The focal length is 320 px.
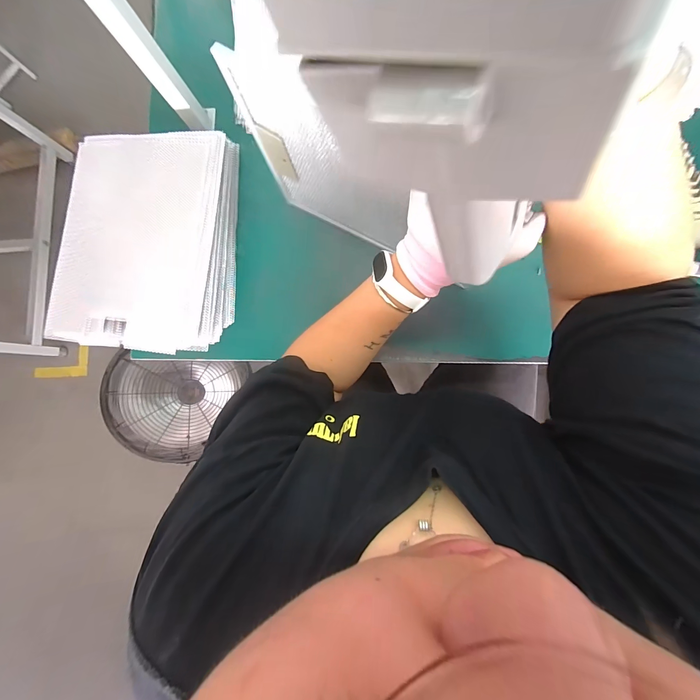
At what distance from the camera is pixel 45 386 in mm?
1529

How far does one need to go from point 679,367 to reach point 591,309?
0.233ft

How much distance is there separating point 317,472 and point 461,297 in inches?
14.86

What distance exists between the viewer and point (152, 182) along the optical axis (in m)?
0.493

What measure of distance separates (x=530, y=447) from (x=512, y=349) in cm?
26.5

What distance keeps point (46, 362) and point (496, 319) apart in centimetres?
185.4

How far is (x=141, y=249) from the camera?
0.493 meters

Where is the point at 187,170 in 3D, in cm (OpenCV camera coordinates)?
(-25.1, -27.6, 48.9)

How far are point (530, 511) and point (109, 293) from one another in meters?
0.612

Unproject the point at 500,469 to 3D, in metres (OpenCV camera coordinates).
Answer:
(0.118, 0.094, 0.249)

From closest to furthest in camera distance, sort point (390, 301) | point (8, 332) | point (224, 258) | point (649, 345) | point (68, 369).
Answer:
point (649, 345) → point (390, 301) → point (224, 258) → point (68, 369) → point (8, 332)

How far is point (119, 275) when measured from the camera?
0.498 m

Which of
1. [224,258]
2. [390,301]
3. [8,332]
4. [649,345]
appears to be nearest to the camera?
[649,345]

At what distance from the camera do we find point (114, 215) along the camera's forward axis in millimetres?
485

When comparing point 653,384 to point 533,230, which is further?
point 533,230

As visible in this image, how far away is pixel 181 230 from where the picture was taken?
0.491m

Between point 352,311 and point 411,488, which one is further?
point 352,311

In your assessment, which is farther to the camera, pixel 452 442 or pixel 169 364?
pixel 169 364

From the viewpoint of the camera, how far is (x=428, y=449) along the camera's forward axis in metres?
0.279

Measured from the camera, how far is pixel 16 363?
143.2 cm

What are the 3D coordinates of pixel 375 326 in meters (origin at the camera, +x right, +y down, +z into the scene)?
(0.029, -0.027, 0.359)

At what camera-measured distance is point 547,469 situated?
9.17 inches

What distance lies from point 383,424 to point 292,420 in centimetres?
9.0
